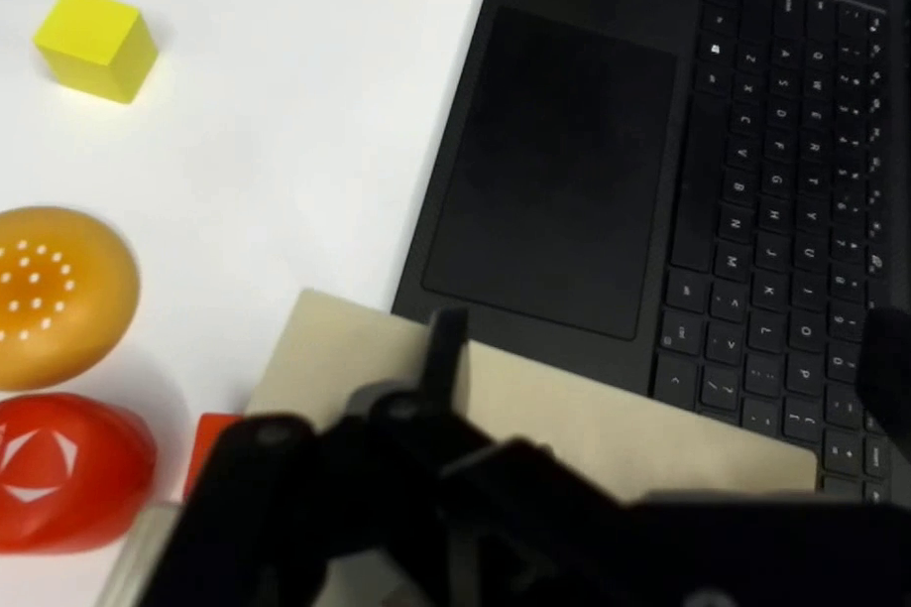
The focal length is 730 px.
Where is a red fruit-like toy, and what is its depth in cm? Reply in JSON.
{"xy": [44, 478], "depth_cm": 21.2}
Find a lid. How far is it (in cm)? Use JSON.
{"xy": [570, 410], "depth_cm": 16.2}
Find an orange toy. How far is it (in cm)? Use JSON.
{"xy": [31, 300], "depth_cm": 25.5}
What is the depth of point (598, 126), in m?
0.341
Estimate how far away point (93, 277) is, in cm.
26.5
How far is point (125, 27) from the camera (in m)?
0.294
